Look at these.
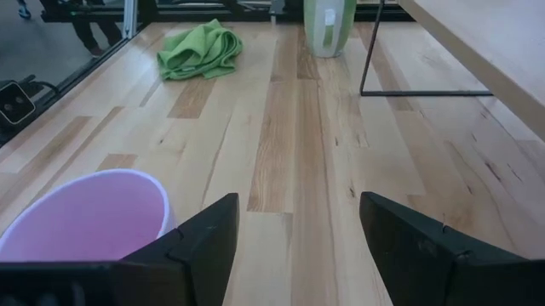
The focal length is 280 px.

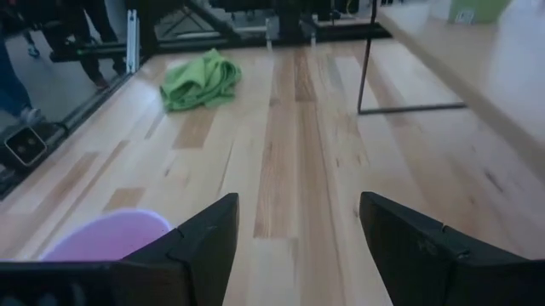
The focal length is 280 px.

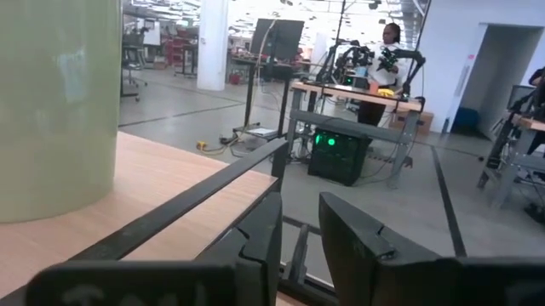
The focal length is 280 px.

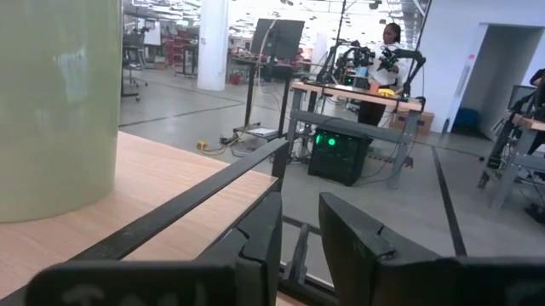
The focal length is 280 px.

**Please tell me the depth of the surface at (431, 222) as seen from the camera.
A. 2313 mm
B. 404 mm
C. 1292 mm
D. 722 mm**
A. 2313 mm

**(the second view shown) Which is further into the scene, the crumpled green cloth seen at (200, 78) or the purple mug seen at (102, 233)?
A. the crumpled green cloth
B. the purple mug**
A. the crumpled green cloth

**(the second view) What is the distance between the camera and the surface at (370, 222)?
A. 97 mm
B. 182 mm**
A. 97 mm

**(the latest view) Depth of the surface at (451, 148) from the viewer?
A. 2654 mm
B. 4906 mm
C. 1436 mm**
B. 4906 mm

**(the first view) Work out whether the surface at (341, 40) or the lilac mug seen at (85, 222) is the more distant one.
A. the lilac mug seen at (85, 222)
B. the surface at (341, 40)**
B. the surface at (341, 40)

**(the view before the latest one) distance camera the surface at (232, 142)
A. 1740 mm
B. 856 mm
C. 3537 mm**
C. 3537 mm

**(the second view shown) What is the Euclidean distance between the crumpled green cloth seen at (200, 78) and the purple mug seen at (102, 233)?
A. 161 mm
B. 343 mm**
B. 343 mm

